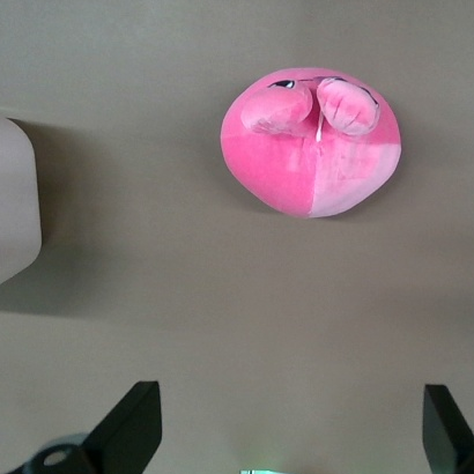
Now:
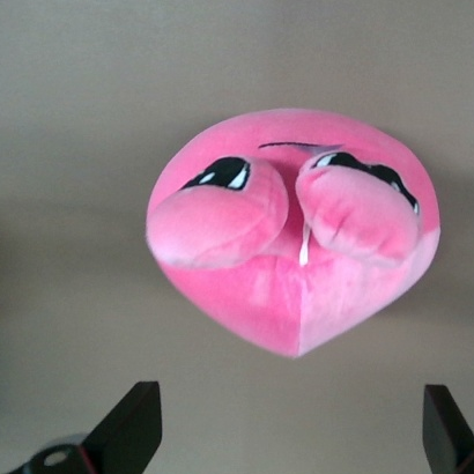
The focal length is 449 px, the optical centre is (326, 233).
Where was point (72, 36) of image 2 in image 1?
[172, 25]
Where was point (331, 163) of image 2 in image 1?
[334, 79]
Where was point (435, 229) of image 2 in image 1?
[396, 144]
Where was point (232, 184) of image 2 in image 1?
[287, 86]
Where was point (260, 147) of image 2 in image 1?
[296, 80]
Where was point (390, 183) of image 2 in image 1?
[365, 92]
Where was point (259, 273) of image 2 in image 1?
[293, 149]
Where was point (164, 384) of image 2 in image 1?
[212, 271]
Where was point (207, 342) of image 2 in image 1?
[244, 239]
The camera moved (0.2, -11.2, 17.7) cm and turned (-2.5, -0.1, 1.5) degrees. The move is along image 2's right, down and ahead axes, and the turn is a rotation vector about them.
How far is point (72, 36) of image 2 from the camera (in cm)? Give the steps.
Same point in image 1: (172, 25)
Lens distortion: small
Without the rotation = (172, 25) rotated by (2.5, 0.1, -1.5) degrees = (164, 5)
Shift in x = 164 - 72 = 92 px
Pixels from centre = 164 - 326 = -162 px
Depth = (focal length * move right - pixels from centre * move ahead) / shift = (449 * 0.2 - (-162) * 17.7) / 92 = (89.8 - (-2867.4)) / 92 = 2957.2 / 92 = 32.1 cm
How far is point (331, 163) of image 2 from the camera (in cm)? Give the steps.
Same point in image 1: (334, 79)
Lens distortion: small
Without the rotation = (334, 79) rotated by (2.5, 0.1, -1.5) degrees = (331, 57)
Shift in y = 57 - 163 = -106 px
Pixels from centre = 57 - 233 = -176 px
Depth = (focal length * move down - pixels from centre * move ahead) / shift = (449 * (-11.2) - (-176) * 17.7) / (-106) = (-5028.8 - (-3115.2)) / (-106) = -1913.6 / (-106) = 18.1 cm
